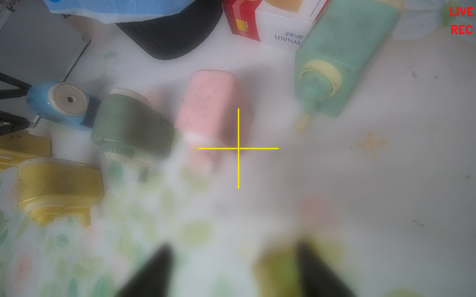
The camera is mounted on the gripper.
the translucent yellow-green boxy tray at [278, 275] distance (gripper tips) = 11 centimetres.
